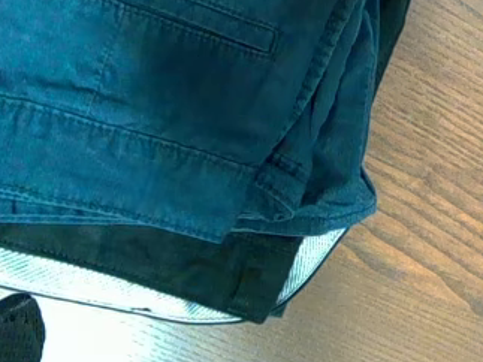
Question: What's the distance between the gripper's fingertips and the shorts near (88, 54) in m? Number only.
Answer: 0.16

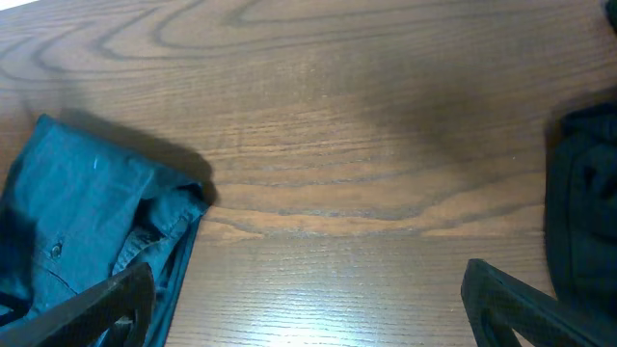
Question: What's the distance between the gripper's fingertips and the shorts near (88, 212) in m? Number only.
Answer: 0.30

